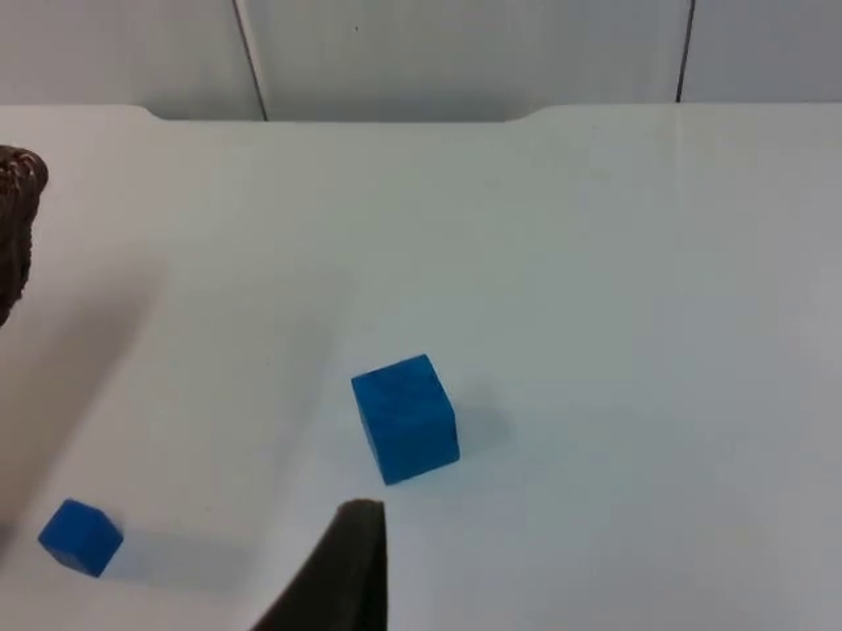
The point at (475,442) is 0.0 in above the table.
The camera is 16.2 in above the table.
